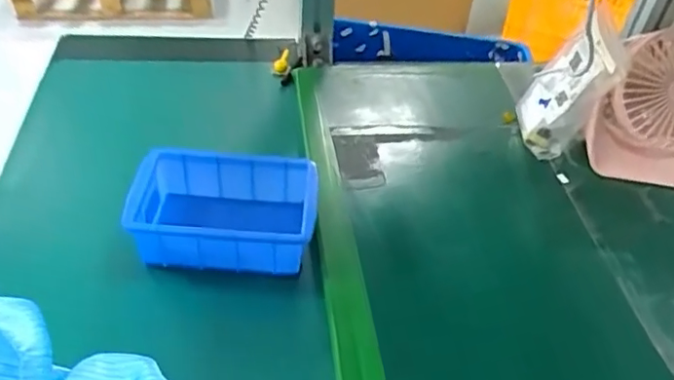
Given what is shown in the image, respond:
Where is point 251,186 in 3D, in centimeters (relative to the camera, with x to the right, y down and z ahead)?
(-7.6, -0.3, 52.1)

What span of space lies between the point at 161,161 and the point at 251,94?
21.6cm

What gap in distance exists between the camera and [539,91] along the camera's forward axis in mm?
609

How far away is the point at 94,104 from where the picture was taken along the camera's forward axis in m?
0.741

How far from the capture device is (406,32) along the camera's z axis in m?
1.067

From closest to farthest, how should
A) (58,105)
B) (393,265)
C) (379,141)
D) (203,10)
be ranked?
1. (393,265)
2. (379,141)
3. (58,105)
4. (203,10)

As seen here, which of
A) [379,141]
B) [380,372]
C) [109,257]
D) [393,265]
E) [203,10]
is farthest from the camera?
[203,10]

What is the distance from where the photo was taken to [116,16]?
2.101 meters

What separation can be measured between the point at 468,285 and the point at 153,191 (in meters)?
0.301

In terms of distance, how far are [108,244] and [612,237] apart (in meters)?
0.711

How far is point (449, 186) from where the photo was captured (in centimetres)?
60.9

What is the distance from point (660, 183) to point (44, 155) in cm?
75.4

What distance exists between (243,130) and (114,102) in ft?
0.546

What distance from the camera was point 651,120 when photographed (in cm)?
55.1

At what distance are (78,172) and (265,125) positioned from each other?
30.1 cm

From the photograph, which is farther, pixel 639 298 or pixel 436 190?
pixel 436 190

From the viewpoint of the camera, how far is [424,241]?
562 mm

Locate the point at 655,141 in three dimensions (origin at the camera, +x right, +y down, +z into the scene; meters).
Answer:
(0.306, -0.046, 0.563)

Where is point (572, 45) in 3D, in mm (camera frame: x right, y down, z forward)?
(231, -142, 577)

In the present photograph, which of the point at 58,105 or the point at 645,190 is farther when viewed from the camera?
the point at 58,105

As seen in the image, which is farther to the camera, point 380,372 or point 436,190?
point 436,190

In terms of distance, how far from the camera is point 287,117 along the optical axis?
2.332 feet

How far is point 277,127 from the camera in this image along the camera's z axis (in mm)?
720
